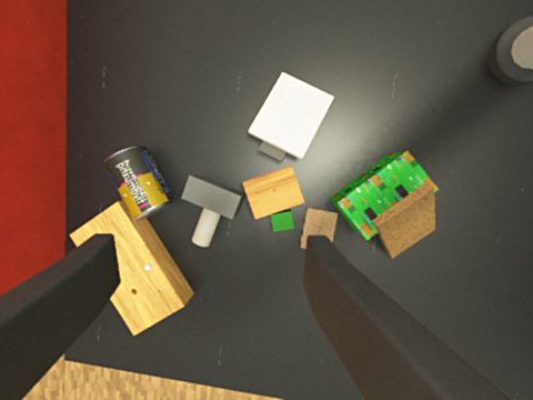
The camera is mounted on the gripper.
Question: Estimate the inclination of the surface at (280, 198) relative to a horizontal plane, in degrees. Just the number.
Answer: 0

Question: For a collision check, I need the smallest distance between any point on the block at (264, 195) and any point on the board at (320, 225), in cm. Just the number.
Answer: 1.7

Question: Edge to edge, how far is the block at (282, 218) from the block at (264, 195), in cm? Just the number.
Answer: 0.6

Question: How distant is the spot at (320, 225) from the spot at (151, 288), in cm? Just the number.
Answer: 30.4

